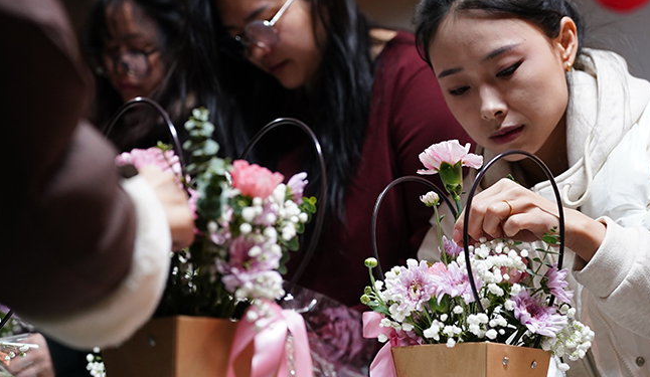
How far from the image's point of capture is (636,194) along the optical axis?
124 centimetres

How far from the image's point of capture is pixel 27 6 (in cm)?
59

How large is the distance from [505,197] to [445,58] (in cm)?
37

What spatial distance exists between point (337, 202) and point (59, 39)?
1171 millimetres

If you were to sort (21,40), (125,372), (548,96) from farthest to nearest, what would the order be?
(548,96) > (125,372) > (21,40)

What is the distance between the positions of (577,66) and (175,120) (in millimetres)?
1089

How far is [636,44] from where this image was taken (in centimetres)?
214

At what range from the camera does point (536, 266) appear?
1.27 m

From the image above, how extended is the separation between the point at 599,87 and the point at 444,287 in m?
0.62

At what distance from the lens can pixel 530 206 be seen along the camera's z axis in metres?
1.04

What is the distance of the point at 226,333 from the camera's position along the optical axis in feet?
2.81

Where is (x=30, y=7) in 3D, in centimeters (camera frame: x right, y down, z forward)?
(-23, -14, 59)

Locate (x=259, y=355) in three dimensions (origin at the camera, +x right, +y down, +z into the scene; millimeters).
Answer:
(-72, 183, 842)

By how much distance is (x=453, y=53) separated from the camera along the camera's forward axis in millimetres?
1302

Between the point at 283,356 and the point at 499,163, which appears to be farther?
the point at 499,163

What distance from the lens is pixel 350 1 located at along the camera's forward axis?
73.9 inches

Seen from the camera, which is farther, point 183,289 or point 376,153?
point 376,153

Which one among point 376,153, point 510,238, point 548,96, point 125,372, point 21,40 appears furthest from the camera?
point 376,153

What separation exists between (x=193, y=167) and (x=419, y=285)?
36cm

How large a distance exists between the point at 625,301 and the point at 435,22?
1.95 ft

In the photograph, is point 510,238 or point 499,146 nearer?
point 510,238

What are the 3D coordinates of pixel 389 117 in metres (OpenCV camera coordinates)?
(0.15, -0.17, 1.79)

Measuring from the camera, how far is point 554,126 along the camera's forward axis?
1.34m
